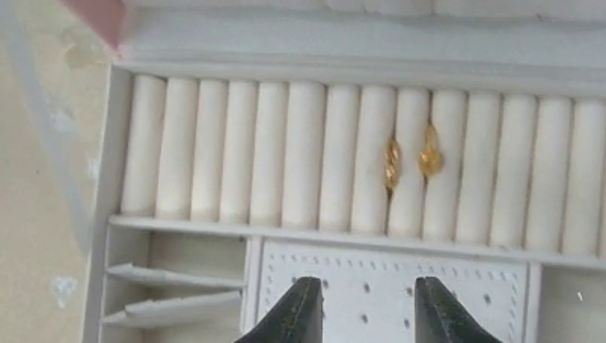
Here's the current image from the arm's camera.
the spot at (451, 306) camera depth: 0.116 m
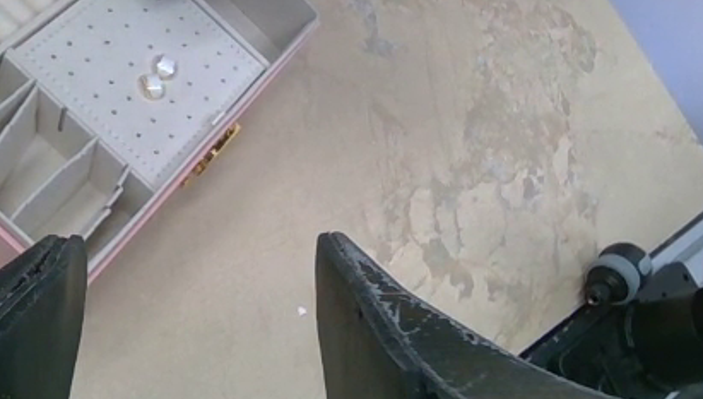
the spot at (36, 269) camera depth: 0.113 m
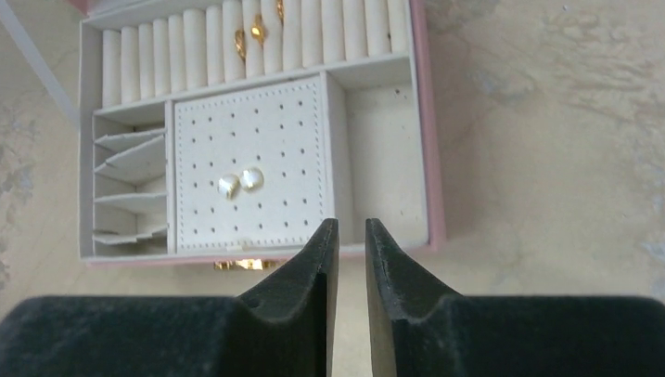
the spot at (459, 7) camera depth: 0.279 m
